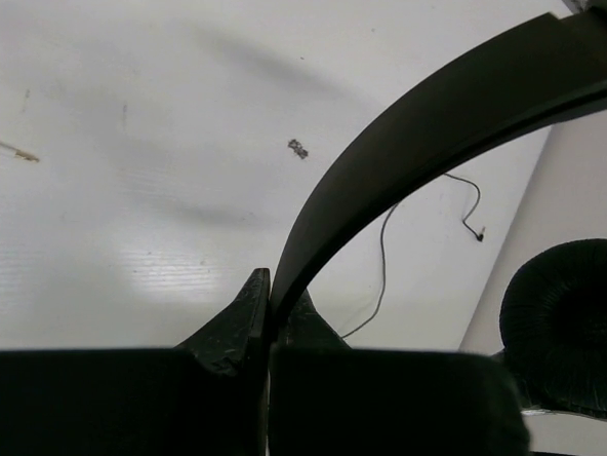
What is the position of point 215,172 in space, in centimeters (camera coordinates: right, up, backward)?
(-8.2, 5.2, -37.6)

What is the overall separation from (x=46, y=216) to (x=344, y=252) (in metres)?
0.336

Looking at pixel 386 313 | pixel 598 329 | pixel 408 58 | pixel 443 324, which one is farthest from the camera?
pixel 443 324

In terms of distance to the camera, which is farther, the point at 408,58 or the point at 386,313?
the point at 386,313

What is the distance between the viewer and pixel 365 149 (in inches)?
3.26

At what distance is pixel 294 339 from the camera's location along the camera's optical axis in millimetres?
84

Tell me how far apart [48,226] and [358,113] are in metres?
0.325

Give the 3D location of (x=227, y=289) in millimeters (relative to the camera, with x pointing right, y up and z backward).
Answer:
(-82, -66, -431)

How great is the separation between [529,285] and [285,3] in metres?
0.313

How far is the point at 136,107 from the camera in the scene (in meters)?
0.315

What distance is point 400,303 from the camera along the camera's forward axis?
2.131 ft

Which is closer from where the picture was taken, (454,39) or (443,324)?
(454,39)

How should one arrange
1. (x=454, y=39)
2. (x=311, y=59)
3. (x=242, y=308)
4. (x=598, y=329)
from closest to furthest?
(x=242, y=308) < (x=598, y=329) < (x=311, y=59) < (x=454, y=39)

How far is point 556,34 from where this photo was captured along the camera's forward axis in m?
0.065

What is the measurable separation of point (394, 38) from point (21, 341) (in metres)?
0.468

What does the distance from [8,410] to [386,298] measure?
615mm

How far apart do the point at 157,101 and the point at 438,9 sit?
0.348 m

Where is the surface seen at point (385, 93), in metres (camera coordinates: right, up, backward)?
(0.094, 0.155, -0.469)

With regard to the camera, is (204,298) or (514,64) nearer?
(514,64)

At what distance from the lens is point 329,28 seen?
0.395m

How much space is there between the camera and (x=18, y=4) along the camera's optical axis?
0.831ft

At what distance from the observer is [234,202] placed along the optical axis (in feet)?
1.311

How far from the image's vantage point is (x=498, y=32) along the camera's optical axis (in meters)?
0.554
